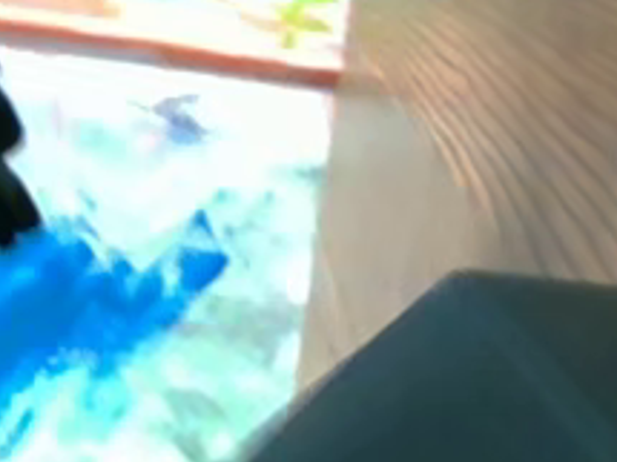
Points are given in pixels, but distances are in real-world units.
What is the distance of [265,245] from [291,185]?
0.075m

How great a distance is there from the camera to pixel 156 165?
1.008 m

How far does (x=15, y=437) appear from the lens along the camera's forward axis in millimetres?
1099

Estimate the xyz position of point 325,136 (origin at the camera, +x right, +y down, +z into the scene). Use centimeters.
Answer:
(2.2, -9.9, 100.3)

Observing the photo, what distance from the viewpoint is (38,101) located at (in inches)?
38.52

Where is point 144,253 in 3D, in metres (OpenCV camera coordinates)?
(-0.170, 0.026, 1.040)

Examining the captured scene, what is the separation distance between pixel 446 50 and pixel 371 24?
0.826 ft

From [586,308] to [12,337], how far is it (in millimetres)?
919

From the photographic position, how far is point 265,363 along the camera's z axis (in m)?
1.095

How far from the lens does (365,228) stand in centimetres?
75.3

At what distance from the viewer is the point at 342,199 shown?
0.863 m

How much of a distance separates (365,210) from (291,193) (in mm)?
273

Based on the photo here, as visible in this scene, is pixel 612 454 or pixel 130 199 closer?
pixel 612 454

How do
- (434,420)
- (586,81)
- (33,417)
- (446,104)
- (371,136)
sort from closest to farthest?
(434,420) < (586,81) < (446,104) < (371,136) < (33,417)

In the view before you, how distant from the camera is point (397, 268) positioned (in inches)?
25.37

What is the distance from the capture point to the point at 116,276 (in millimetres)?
1047

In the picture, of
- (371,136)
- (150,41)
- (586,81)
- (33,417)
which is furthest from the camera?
(33,417)

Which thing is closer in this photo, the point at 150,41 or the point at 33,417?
the point at 150,41

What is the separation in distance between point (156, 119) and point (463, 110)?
527 mm

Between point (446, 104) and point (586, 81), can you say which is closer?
point (586, 81)

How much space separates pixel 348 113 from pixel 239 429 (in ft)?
1.433

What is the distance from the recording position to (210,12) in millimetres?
958

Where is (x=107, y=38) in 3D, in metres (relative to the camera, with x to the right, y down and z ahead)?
(-0.190, -0.186, 0.965)
